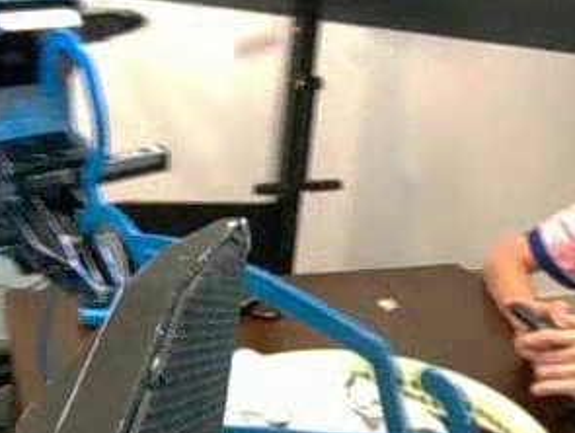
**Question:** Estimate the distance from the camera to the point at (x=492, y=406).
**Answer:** Around 30.3 inches.

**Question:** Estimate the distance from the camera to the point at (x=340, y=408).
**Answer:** Around 28.2 inches.

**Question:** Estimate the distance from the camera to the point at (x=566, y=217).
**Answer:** Around 43.2 inches.

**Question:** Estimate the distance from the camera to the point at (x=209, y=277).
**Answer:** Around 3.6 inches.

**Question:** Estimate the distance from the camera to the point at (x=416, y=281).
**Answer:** Around 44.5 inches.

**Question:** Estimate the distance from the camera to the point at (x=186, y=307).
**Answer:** Around 3.4 inches.

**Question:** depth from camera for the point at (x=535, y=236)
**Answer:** Around 43.7 inches.

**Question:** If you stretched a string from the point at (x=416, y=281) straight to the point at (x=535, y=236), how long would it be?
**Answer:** Around 7.3 inches.

